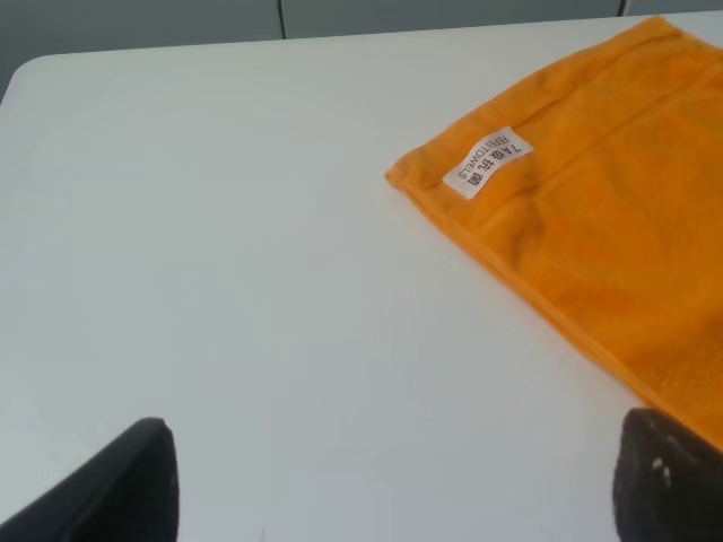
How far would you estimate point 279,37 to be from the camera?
2.627 ft

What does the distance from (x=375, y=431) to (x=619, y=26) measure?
0.425 m

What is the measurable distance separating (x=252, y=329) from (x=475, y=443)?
144 millimetres

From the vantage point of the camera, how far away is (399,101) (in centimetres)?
53.7

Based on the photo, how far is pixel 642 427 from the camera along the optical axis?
101mm

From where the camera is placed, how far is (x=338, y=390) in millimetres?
378

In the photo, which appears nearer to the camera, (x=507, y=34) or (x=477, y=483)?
(x=477, y=483)

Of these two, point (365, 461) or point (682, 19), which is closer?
point (365, 461)

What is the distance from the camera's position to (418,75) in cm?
55.8

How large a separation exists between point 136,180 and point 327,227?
147 millimetres

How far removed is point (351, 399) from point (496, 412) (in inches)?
3.04

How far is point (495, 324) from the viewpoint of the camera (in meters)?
0.398

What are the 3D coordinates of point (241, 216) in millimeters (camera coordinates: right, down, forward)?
(-81, -35, 467)

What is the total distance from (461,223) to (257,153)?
172 millimetres

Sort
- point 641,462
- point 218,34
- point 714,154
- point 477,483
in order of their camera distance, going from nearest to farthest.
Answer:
point 641,462
point 477,483
point 714,154
point 218,34

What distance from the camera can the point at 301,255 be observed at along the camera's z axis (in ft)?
1.447

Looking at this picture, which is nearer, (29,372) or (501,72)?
(29,372)

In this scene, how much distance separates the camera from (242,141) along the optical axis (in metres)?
0.515

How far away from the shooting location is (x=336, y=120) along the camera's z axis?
52.7cm

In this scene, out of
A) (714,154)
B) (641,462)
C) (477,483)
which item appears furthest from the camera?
(714,154)

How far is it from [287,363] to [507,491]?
13.7cm

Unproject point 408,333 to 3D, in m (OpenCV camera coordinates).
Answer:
(0.028, 0.039, 0.398)

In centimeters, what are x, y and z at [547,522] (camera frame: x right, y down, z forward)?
(8.8, 12.1, 32.9)
